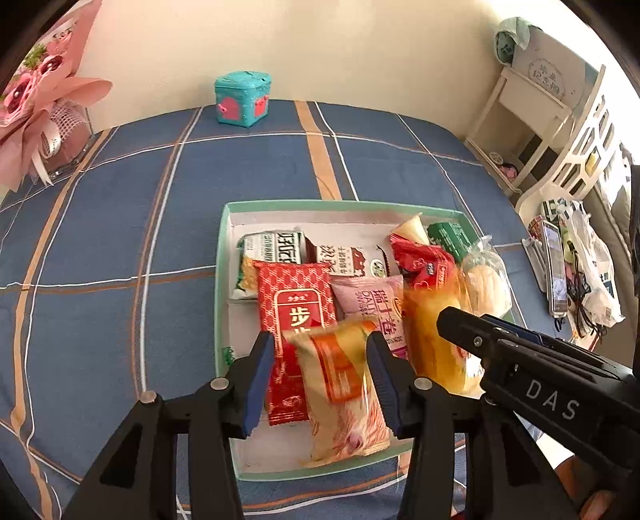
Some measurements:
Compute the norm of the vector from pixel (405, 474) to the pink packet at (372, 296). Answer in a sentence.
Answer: Between pixel (405, 474) and the pink packet at (372, 296), the distance is 15.9cm.
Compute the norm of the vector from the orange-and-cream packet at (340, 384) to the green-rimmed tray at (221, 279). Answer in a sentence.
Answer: Between the orange-and-cream packet at (340, 384) and the green-rimmed tray at (221, 279), the distance is 12.4cm.
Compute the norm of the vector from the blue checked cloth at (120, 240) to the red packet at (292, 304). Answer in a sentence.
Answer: Between the blue checked cloth at (120, 240) and the red packet at (292, 304), the distance is 21.6cm.
